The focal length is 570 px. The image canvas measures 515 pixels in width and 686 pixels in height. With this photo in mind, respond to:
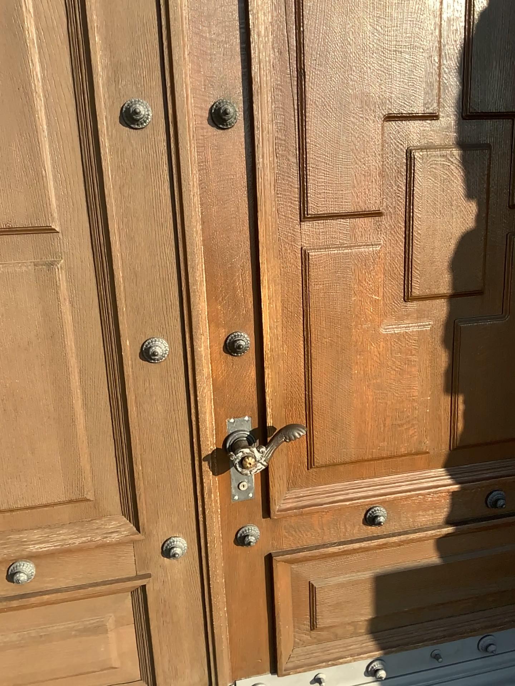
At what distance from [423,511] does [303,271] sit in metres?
0.78

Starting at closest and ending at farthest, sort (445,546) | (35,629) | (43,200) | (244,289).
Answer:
1. (43,200)
2. (244,289)
3. (35,629)
4. (445,546)

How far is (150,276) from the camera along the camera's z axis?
1.30m

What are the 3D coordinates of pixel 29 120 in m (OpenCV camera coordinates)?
(-0.47, -0.45, 1.19)

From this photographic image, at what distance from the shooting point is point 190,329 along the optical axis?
52.9 inches

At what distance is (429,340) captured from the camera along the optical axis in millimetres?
1495

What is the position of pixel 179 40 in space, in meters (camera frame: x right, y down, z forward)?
(-0.16, -0.61, 1.17)

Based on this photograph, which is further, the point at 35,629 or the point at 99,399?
the point at 35,629

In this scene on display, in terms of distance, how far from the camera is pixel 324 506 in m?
1.53

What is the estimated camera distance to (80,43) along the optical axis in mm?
1173

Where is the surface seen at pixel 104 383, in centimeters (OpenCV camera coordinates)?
(-36, 11, 135)

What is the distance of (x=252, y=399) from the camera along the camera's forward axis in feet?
4.68

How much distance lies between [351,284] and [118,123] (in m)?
0.65

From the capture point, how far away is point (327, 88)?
4.24 feet

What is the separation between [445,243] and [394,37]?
19.6 inches

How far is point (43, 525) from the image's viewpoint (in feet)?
4.56

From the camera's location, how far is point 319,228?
4.49 feet

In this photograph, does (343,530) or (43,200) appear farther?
(343,530)

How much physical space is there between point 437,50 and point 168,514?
1299 mm

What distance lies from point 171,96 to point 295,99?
0.28 metres

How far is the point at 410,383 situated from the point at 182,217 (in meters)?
0.73

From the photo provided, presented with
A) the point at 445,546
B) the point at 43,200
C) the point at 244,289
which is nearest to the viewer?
the point at 43,200
